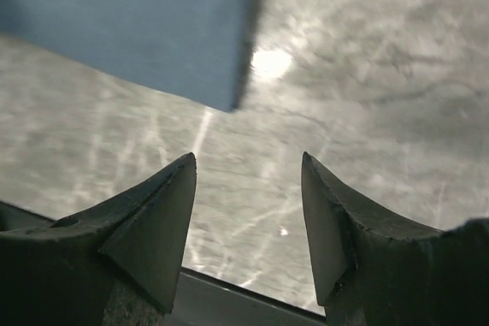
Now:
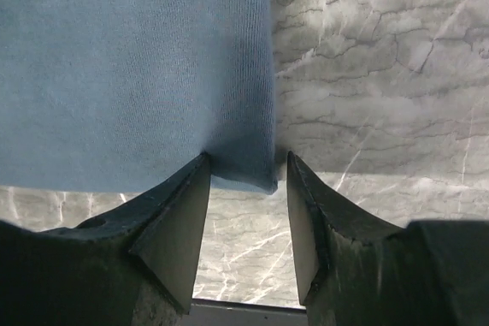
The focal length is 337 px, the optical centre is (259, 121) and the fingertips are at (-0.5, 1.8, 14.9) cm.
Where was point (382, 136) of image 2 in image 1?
[343, 132]
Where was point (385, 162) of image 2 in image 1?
[346, 155]
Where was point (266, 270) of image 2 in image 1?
[258, 251]
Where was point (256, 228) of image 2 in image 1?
[253, 204]
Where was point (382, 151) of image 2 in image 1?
[344, 145]
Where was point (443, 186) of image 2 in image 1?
[392, 184]
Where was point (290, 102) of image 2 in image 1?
[280, 97]
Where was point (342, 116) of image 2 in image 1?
[315, 113]
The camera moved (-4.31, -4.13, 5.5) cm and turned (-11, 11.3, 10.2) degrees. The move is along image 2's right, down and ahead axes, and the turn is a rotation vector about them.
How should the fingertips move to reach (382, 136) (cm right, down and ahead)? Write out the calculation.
Match in image 1: (343, 132)
Lens distortion: small
With the camera's turn undone = (343, 132) rotated by (11, -11.3, -10.2) degrees = (271, 59)
Shift in x = 271 - 382 = -111 px
Pixels from centre = 271 - 259 = 12 px
Depth = (focal length * move right - pixels from centre * move ahead) / shift = (337 * (-4.31) - 12 * 5.5) / (-111) = (-1452.47 - 66) / (-111) = -1518.47 / (-111) = 13.7 cm
Right of the camera = (x - centre x) * depth / focal length = (382 - 259) * 13.7 / 337 = 5.0 cm
Down from the camera = (y - centre y) * depth / focal length = (136 - 121) * 13.7 / 337 = 0.6 cm
Offset = (right, down, depth) - fingertips = (5.0, 0.6, 13.7) - (-0.5, 1.8, 14.9) = (5.5, -1.2, -1.2) cm
Between the fingers? no
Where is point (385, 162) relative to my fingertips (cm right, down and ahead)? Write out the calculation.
Match in image 1: (346, 155)
Lens distortion: small
With the camera's turn undone = (346, 155) rotated by (11, -11.3, -10.2) degrees = (277, 80)
Shift in x = 277 - 385 = -108 px
Pixels from centre = 277 - 259 = 18 px
Depth = (focal length * move right - pixels from centre * move ahead) / shift = (337 * (-4.31) - 18 * 5.5) / (-108) = (-1452.47 - 99) / (-108) = -1551.47 / (-108) = 14.4 cm
Right of the camera = (x - centre x) * depth / focal length = (385 - 259) * 14.4 / 337 = 5.4 cm
Down from the camera = (y - centre y) * depth / focal length = (162 - 121) * 14.4 / 337 = 1.8 cm
Offset = (right, down, depth) - fingertips = (5.4, 1.8, 14.4) - (-0.5, 1.8, 14.9) = (5.9, 0.0, -0.5) cm
Between the fingers? no
